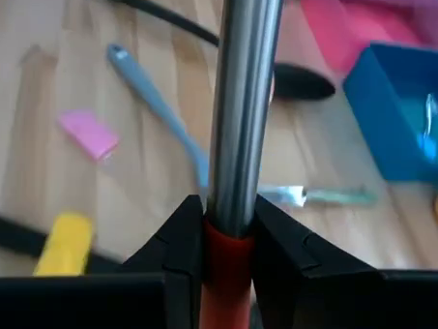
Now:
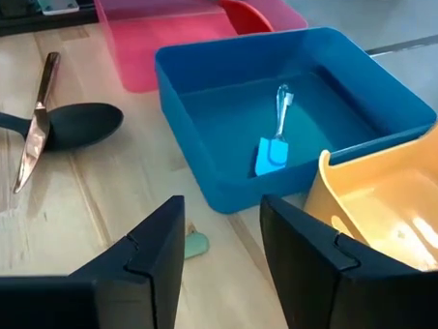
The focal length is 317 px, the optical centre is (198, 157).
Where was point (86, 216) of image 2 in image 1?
[295, 151]
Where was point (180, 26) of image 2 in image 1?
[358, 19]
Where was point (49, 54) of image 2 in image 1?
hidden
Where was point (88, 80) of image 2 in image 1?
[290, 45]
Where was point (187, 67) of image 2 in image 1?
[380, 63]
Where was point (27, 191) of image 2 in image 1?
hidden
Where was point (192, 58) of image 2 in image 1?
[388, 58]
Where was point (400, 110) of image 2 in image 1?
out of view
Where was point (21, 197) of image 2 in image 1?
hidden
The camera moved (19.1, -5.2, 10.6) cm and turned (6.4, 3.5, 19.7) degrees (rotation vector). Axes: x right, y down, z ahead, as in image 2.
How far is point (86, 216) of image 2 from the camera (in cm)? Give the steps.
Same point in image 1: (295, 151)
Lens distortion: small
With the camera's turn undone = (295, 151) rotated by (-6.4, -3.5, -19.7) degrees = (273, 157)
Disparity in x = 273 - 86 = 187 px
Pixels from centre = 273 - 198 = 75 px
Depth = (focal length · move right - pixels from centre · move ahead) / disparity = (317 · 19.1 - 75 · 10.6) / 187 = (6054.7 - 795) / 187 = 5259.7 / 187 = 28.1 cm
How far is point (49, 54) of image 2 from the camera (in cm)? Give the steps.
Same point in image 1: hidden, so can't triangulate
Estimated depth ≈ 41.0 cm
